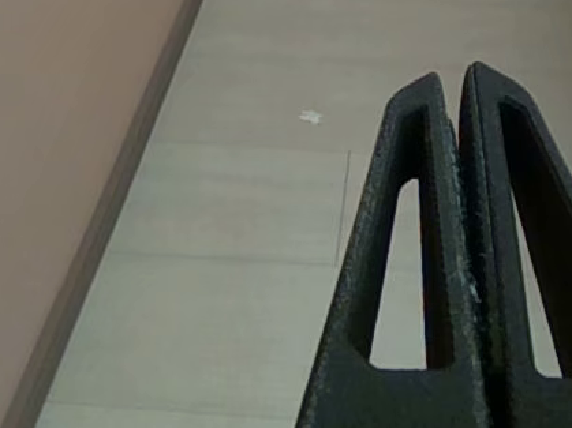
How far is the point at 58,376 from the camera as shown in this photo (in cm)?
90.8

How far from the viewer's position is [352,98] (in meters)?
1.20

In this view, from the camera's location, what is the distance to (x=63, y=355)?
0.93 meters

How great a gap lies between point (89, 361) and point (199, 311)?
0.12 m

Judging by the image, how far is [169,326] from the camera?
0.95 m

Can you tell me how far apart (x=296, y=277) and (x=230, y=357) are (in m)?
0.12

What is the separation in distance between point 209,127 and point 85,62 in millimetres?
263

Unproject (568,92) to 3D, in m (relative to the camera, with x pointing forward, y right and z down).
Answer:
(1.194, 0.392, -0.170)

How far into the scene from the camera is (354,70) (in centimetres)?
124.7

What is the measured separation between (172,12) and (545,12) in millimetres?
570

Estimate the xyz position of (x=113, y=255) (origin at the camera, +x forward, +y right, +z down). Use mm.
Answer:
(1018, -189, 44)

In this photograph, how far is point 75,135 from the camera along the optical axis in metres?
0.93

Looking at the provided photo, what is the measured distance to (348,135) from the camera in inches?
45.12

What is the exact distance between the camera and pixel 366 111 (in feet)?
3.86

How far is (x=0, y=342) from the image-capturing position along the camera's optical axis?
0.80m

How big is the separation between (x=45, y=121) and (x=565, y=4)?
0.87 m

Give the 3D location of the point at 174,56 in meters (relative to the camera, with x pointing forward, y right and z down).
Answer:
(1.251, -0.155, -0.223)
